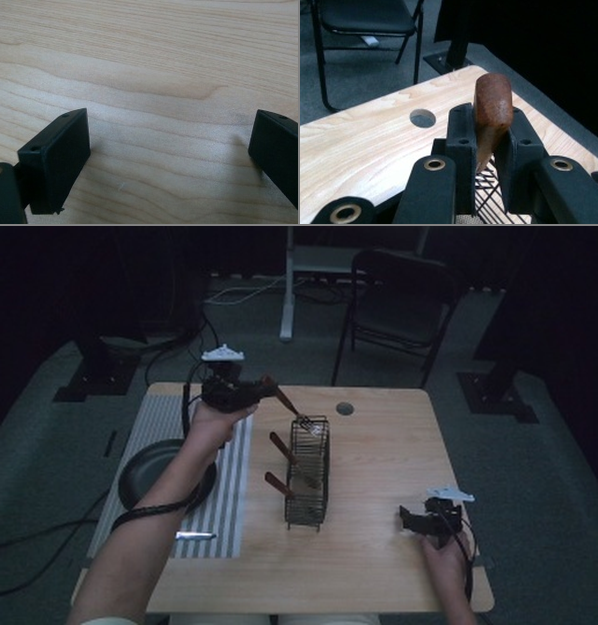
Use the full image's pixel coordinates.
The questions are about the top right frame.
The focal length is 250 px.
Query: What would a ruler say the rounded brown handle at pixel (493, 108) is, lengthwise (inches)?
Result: That's around 1.2 inches.
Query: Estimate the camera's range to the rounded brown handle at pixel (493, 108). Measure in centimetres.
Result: Depth: 8.3 centimetres.
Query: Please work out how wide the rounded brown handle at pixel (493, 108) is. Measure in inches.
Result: About 0.5 inches, judging by the image.
